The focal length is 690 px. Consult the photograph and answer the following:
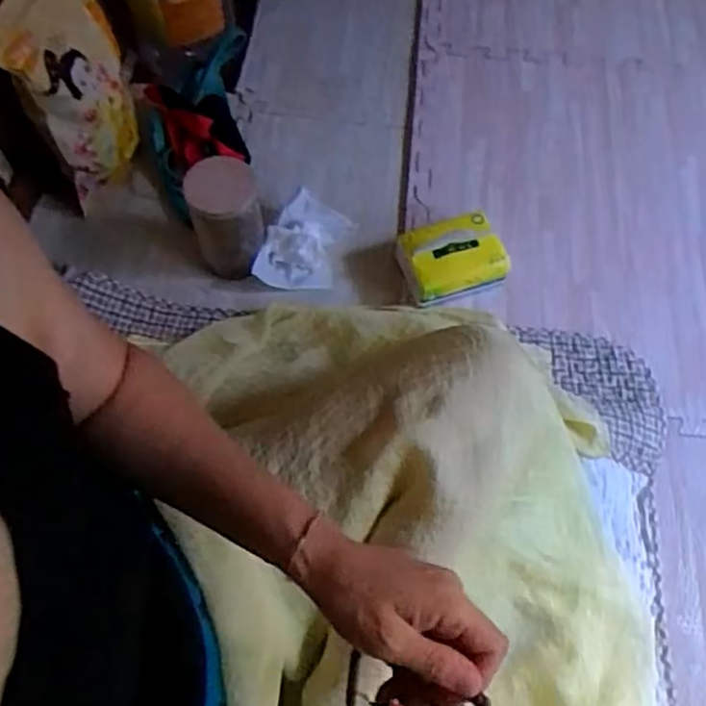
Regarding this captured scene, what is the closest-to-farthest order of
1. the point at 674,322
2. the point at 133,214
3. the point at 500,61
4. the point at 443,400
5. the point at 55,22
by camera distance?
the point at 443,400, the point at 55,22, the point at 674,322, the point at 133,214, the point at 500,61

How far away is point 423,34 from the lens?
1.089m

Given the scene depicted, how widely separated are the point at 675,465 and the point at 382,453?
420 mm

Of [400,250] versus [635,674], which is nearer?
[635,674]

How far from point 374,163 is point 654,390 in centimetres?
48.7

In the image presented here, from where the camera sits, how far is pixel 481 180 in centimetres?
96.3

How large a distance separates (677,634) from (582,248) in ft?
1.537

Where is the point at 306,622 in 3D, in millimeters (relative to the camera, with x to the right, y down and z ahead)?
(-41, 235, 601)

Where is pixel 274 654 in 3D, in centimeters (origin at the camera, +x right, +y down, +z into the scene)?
(-6.2, 24.0, 54.9)

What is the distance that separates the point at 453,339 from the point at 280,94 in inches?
25.11

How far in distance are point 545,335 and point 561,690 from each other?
15.99 inches

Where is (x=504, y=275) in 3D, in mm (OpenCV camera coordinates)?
(189, -96, 858)

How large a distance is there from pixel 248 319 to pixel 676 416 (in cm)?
52.4

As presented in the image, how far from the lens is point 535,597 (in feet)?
2.147

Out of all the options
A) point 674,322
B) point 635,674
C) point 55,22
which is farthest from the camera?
point 674,322

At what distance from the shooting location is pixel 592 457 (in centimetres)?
72.6

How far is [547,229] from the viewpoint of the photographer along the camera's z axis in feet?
2.998

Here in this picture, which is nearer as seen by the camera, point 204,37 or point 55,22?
point 55,22

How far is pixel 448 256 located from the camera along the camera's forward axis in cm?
83.6

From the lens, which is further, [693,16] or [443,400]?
[693,16]

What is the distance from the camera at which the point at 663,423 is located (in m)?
0.806

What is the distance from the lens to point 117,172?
0.931 metres

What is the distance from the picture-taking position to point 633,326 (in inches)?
33.82
